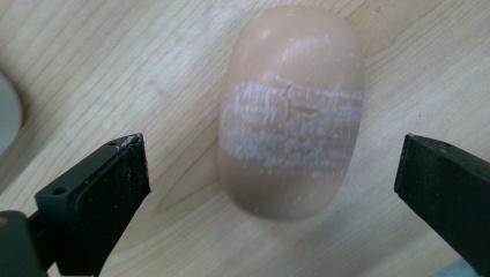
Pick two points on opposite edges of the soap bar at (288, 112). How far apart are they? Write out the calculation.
Real size ~ 5.3 cm
Opposite edges: (222, 105), (359, 120)
Size in the image = sqrt((359 - 222)**2 + (120 - 105)**2) = 138 px
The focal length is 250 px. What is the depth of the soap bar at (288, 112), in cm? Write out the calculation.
Distance from the camera = focal length * real size / size in the image = 250 * 5.3 / 138 = 9.6 cm
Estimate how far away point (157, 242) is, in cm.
13.8
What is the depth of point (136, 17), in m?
0.112
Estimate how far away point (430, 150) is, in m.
0.074
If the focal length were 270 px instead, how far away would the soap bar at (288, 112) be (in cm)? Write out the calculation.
Distance from the camera = focal length * real size / size in the image = 270 * 5.3 / 138 = 10.4 cm
